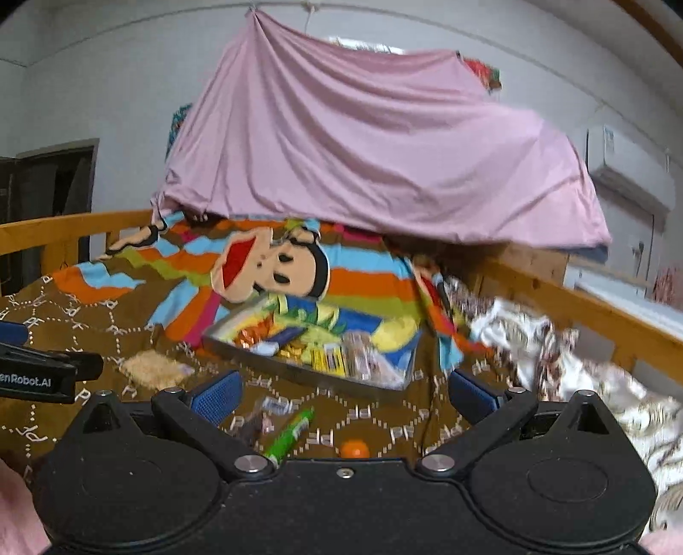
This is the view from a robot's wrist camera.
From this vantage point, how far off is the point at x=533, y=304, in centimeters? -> Approximately 64.1 cm
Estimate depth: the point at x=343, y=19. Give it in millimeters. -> Approximately 1038 mm
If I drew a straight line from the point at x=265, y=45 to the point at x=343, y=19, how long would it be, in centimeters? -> Approximately 38.8 cm
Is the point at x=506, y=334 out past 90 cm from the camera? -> No
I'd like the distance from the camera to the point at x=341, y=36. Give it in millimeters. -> Approximately 1065 mm
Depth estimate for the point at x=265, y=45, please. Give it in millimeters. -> Approximately 976 mm
